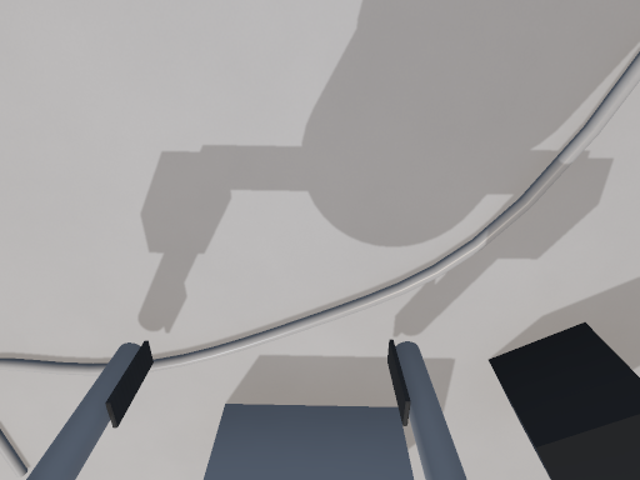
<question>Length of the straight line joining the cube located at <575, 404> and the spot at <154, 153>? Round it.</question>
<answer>0.18 meters</answer>
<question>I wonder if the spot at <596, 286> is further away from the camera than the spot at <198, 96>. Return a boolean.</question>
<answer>true</answer>
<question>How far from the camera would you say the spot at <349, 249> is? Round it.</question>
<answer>Close to 0.15 meters.</answer>
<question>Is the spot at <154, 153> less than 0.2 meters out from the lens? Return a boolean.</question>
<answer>true</answer>
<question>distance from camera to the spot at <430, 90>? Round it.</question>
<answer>About 0.12 meters from the camera.</answer>
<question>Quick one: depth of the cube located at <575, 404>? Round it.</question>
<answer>Depth: 0.14 meters.</answer>
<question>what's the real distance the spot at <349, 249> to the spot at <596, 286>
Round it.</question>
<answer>Somewhere around 0.10 meters.</answer>
